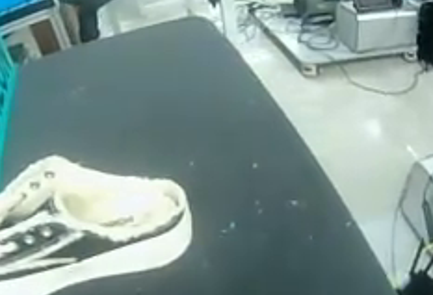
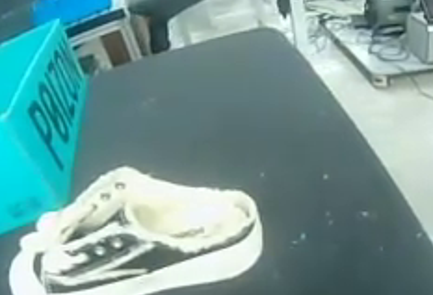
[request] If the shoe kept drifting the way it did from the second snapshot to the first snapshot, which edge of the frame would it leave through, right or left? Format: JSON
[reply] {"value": "left"}
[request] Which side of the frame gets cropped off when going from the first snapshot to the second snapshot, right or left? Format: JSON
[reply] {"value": "right"}
